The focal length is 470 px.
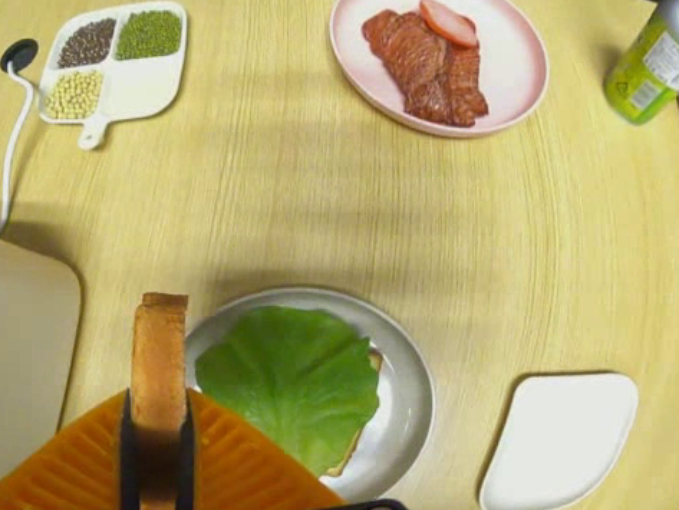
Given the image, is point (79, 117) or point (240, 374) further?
point (79, 117)

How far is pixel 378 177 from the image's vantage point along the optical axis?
384mm

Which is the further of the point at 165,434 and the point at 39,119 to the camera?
the point at 39,119

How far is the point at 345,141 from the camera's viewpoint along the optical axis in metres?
0.391

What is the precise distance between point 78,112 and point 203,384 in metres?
0.307

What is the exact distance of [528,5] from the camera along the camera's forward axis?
17.56 inches

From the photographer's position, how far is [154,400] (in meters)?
0.117

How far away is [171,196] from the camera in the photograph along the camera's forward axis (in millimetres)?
373

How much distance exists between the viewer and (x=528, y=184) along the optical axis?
0.384 meters

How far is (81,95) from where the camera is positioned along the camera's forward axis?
0.384m

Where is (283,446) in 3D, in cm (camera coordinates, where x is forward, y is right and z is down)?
(30.6, -2.8, 15.3)

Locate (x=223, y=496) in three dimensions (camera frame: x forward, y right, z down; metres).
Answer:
(0.088, -0.019, 0.060)

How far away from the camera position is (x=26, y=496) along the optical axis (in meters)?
0.070

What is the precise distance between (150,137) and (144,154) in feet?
0.067

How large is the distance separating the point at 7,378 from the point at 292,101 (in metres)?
0.346

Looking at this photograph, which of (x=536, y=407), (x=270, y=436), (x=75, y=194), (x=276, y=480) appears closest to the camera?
(x=276, y=480)

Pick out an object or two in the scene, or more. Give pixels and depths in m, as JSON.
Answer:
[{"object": "leafy greens", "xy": [293, 381], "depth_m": 0.317}, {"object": "grey plate", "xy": [414, 392], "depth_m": 0.332}, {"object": "table", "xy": [290, 190], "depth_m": 0.378}]

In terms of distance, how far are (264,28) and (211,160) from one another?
0.180 meters
